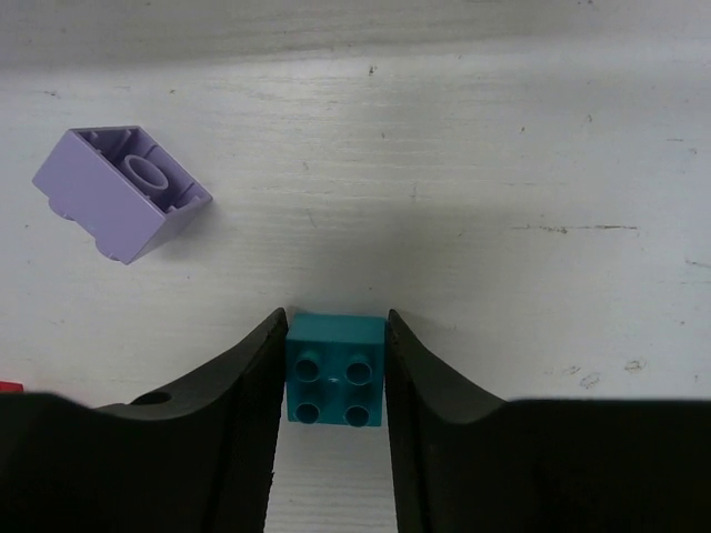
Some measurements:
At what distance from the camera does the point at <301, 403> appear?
13.5 centimeters
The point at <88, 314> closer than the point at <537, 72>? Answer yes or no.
no
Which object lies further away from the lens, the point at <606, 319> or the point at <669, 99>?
the point at <606, 319>
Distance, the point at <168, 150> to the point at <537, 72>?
11.3 centimeters
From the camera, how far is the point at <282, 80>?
12.8 centimeters
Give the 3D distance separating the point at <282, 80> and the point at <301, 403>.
9.8 centimeters
